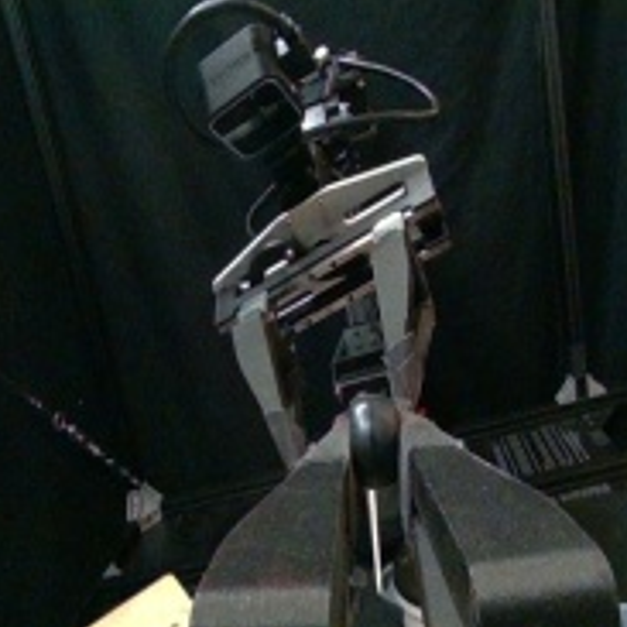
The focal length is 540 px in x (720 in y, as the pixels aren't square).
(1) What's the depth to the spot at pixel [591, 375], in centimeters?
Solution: I'd estimate 83.1 centimeters.
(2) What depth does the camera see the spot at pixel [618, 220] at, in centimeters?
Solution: Looks like 79.5 centimeters.
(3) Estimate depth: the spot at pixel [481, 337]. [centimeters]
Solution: Somewhere near 83.4 centimeters.
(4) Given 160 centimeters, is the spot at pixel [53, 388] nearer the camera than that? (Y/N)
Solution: Y
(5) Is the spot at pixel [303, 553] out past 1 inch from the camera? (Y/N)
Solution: Y
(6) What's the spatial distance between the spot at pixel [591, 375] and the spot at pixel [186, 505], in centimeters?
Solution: 67.8 centimeters or so.
